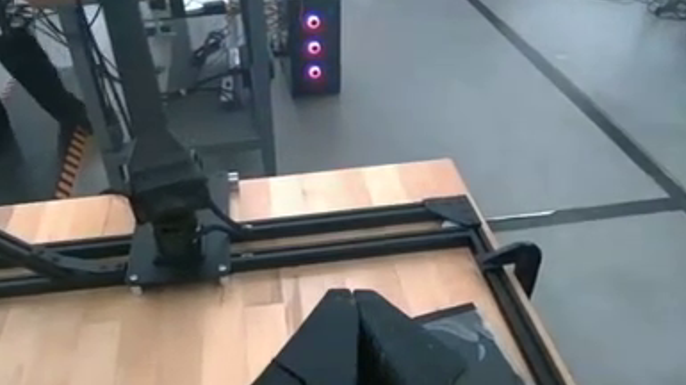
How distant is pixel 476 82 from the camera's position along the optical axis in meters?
2.863

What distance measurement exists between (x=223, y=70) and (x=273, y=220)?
6.877 feet

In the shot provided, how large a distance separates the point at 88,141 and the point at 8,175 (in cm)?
35.3

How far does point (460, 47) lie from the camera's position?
3.192 meters

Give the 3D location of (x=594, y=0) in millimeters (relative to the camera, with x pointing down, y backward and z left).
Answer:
(-1165, -3703, -1524)

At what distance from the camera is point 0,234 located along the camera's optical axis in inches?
24.90

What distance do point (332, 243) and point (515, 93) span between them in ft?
7.417

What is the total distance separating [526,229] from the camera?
2029mm

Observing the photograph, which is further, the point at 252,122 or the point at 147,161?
the point at 252,122

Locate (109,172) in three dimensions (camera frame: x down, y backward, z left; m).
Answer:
(-0.073, -2.001, 0.836)

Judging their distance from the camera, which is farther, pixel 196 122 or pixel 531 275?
pixel 196 122

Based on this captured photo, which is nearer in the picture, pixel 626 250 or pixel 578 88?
pixel 626 250

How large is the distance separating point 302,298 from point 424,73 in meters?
2.412

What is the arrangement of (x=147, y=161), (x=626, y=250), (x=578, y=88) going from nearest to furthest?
(x=147, y=161) → (x=626, y=250) → (x=578, y=88)

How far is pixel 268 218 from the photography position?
2.582 feet

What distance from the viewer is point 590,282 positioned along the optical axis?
1.827 meters

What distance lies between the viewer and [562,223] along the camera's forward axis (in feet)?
6.722

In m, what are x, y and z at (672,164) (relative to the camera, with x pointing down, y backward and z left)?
(-0.102, -2.321, -1.264)

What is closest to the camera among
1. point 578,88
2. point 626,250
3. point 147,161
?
point 147,161

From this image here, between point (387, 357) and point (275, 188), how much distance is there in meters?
0.775

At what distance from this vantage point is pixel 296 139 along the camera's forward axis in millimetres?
2481

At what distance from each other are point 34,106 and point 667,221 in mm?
2654

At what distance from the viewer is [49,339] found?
2.042 ft
